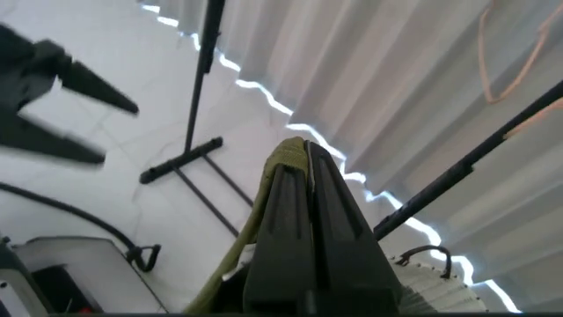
| pixel (542, 206) camera range | 109.1 centimetres |
| more remote of pixel (504, 74) and pixel (426, 126) | Pixel (426, 126) |
| pixel (180, 242) or pixel (492, 140) in front | Pixel (492, 140) |
| camera-to-pixel (320, 104) distance | 153.8 centimetres |
| pixel (557, 139) to pixel (542, 206) dist | 28.1 centimetres |
| Euclidean pixel (426, 126)–pixel (180, 242) | 108.8 centimetres |
| pixel (557, 139) depth (from camera) | 98.1 centimetres |
